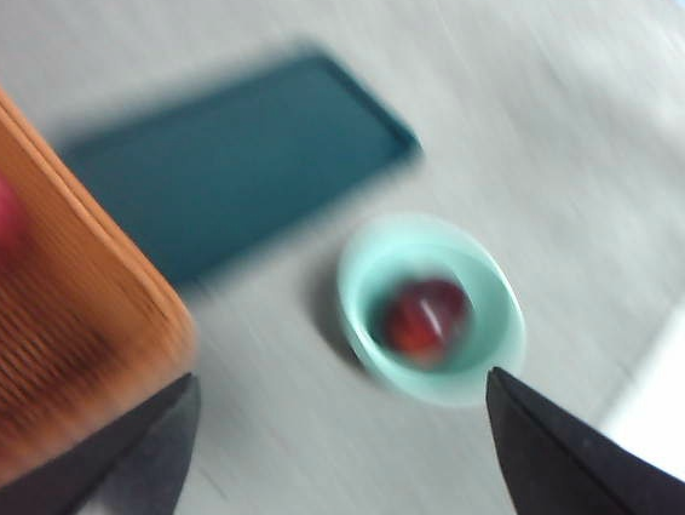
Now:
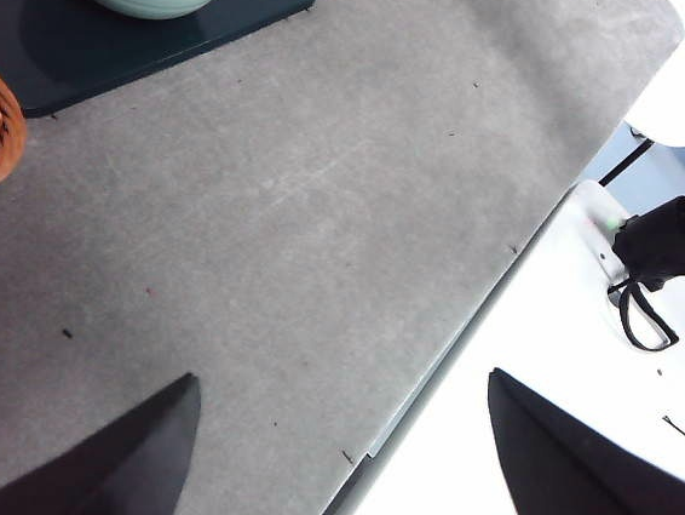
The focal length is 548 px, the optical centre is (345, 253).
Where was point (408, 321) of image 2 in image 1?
hidden
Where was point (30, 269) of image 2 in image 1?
hidden
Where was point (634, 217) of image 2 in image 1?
out of view
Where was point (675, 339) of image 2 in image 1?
out of view
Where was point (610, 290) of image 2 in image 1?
out of view
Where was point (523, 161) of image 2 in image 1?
[635, 288]
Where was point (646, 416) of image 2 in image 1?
out of view
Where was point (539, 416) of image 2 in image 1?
on the gripper
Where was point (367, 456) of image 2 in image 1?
out of view
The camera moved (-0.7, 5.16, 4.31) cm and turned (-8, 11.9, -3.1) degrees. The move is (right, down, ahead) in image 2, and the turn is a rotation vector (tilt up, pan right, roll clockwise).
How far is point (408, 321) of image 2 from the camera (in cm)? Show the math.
Same point in image 1: hidden, so can't triangulate
Depth by eye ≈ 36.1 cm
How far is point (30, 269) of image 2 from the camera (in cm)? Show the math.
Same point in image 1: hidden, so can't triangulate
Depth by eye ≈ 26.7 cm
